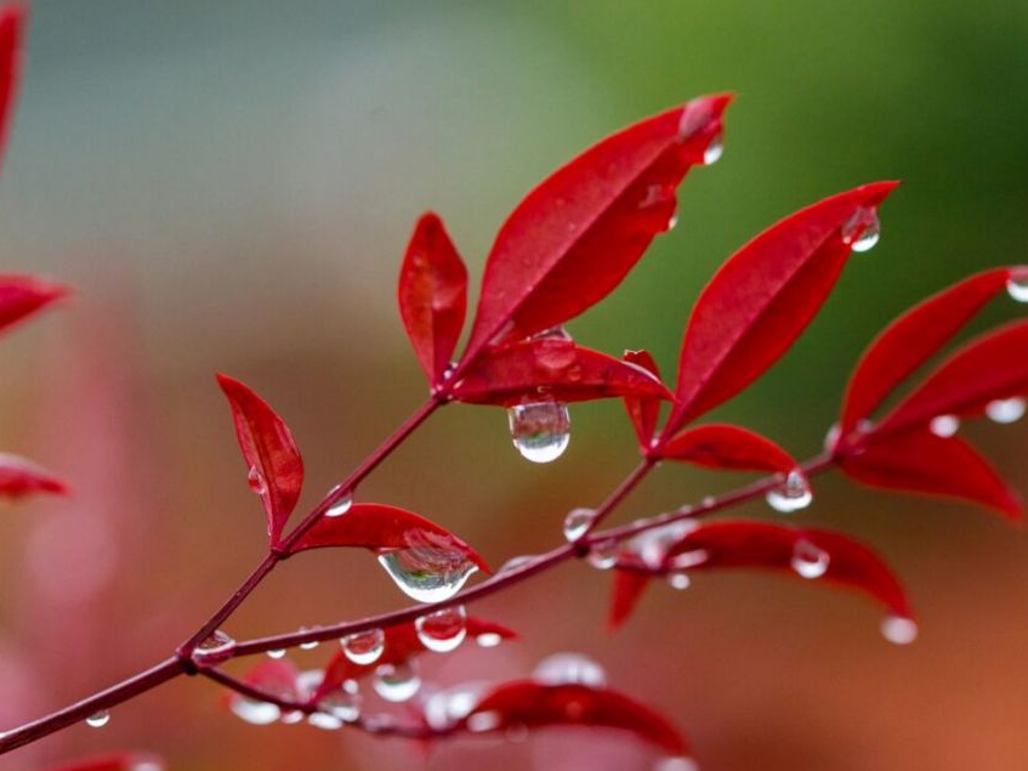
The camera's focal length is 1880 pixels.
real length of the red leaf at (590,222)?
27 millimeters
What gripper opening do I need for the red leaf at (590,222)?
9 millimeters
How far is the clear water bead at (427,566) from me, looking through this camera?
151 millimeters
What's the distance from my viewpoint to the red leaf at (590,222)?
140 millimeters
